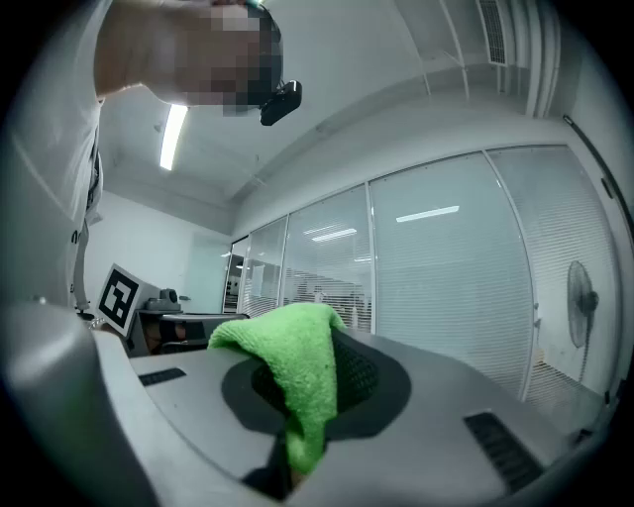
[request] From this vantage point, how far off is pixel x=216, y=282 (meters)? No need to be exact. Digits only.
[reply] 2.7
[request] How far apart, point to point, are pixel x=344, y=275 and pixel x=258, y=306 (meters)? No need to be exact. Digits only.
[reply] 1.3
[request] I'm checking: pixel x=318, y=122 further than 3 m from the camera?
[reply] nope
[request] How far does pixel x=344, y=275 lie from the point of view of this shot (meters)? No need to be exact. Digits only.
[reply] 1.2
[request] depth from camera for pixel x=375, y=227
(Unit: meters) No need to be exact. Digits only.
[reply] 1.2
[request] At what distance from the camera does pixel x=191, y=201 appear (meters)? No need to be exact. Digits only.
[reply] 2.4
